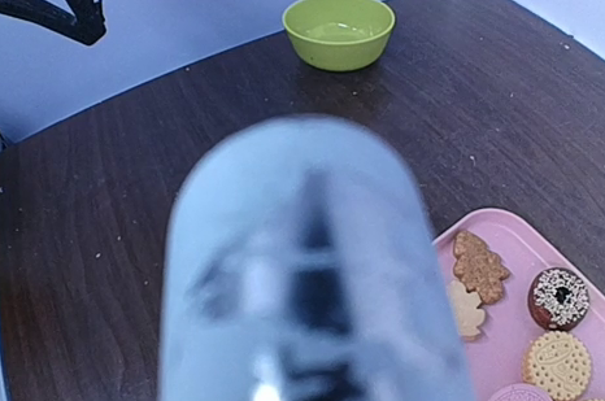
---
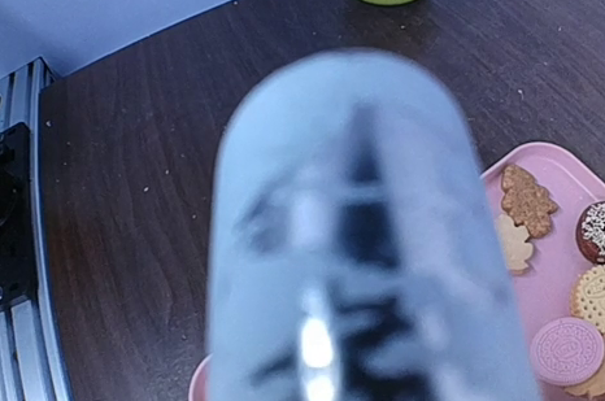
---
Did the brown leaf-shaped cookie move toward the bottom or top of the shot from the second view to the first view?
bottom
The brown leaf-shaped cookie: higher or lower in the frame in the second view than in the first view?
higher
